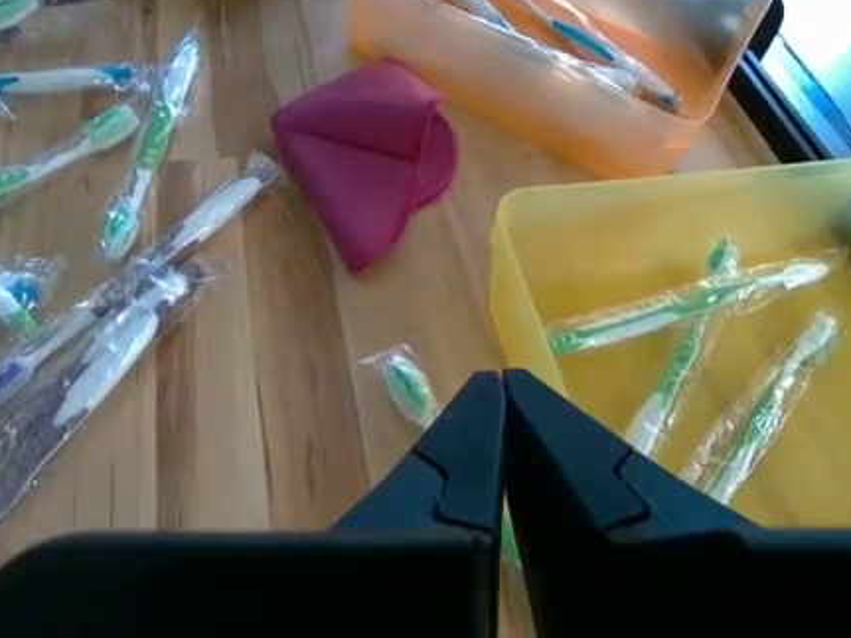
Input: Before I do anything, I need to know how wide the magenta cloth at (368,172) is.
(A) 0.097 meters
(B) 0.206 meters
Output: (A) 0.097 meters
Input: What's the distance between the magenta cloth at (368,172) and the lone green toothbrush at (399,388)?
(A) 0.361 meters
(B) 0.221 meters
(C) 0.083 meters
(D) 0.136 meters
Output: (D) 0.136 meters
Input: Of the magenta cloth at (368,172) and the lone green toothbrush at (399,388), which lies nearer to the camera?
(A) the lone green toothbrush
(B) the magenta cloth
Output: (A) the lone green toothbrush
